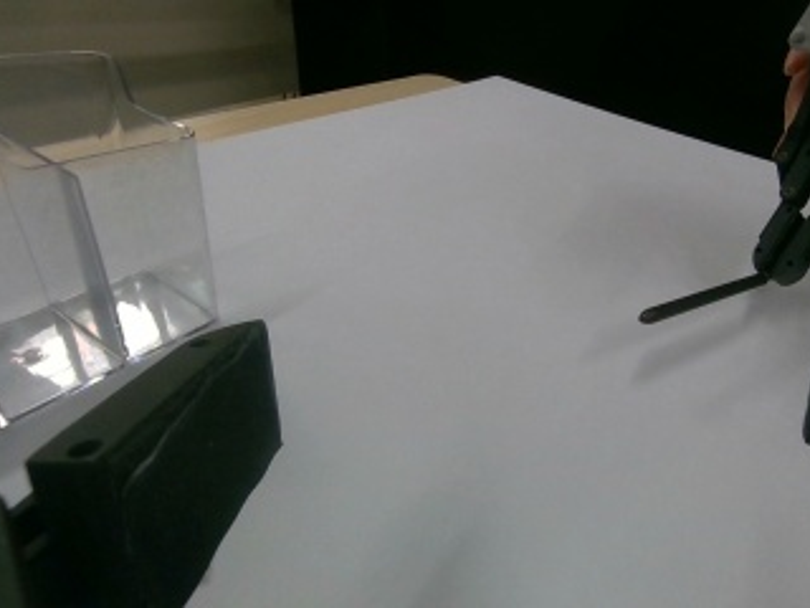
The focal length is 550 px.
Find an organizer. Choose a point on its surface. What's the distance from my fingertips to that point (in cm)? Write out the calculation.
Where the fingertips would meet: at (533, 340), depth ≈ 11.4 cm
Organizer: at (82, 277), depth ≈ 18.5 cm
Ahead = object depth - fingertip depth = 18.5 - 11.4 = 7.1 cm
Right of the fingertips ≈ -14.7 cm
Down from the fingertips ≈ -1.6 cm
Distance = √(ahead² + right² + down²) = √(7.1² + (-14.7)² + (-1.6)²) = 16.4 cm
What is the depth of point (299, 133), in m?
0.439
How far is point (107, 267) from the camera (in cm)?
19.1
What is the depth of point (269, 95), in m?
1.831
